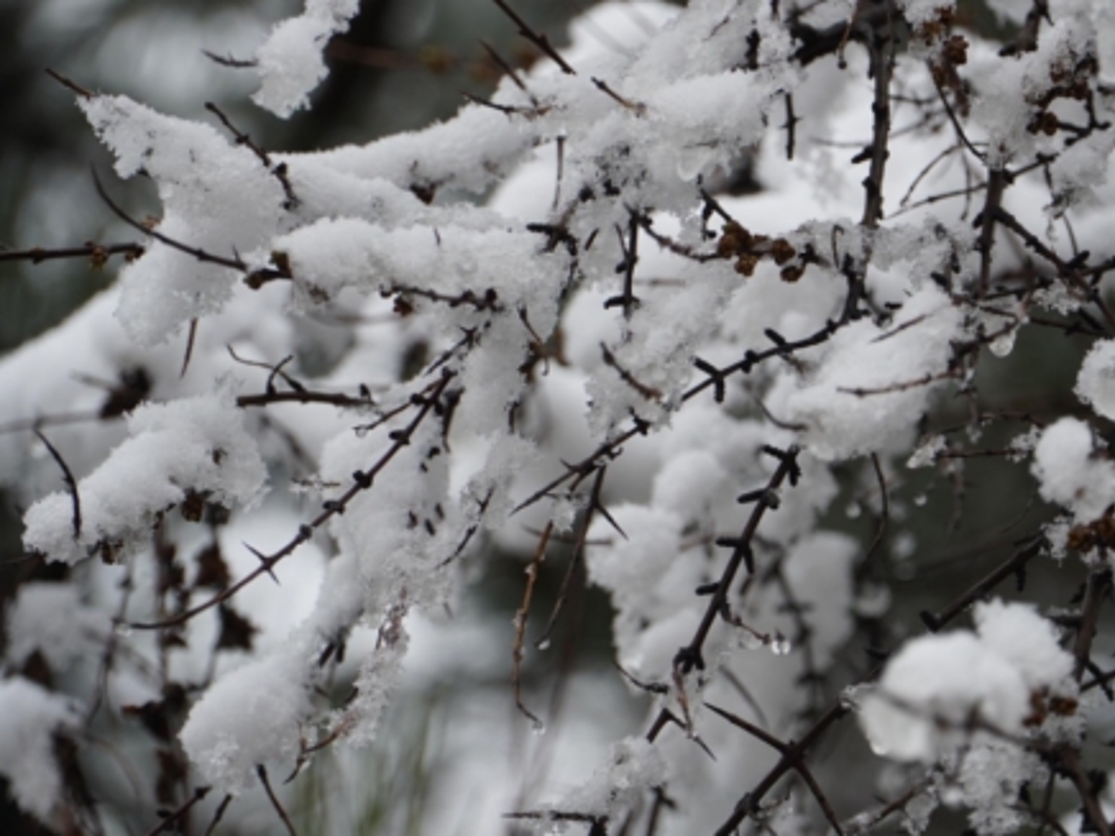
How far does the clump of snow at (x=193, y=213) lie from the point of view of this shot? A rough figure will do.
Approx. 519 mm.
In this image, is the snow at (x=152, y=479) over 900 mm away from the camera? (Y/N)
N.
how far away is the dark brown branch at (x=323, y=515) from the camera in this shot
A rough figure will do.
Approx. 495 mm.
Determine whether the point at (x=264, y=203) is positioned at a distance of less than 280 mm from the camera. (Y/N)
N.
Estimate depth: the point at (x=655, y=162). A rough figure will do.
Approx. 531 mm.
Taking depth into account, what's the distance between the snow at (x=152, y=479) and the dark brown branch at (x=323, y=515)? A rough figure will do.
Approx. 66 mm.
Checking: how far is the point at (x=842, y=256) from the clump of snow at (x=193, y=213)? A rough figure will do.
Approx. 191 mm.
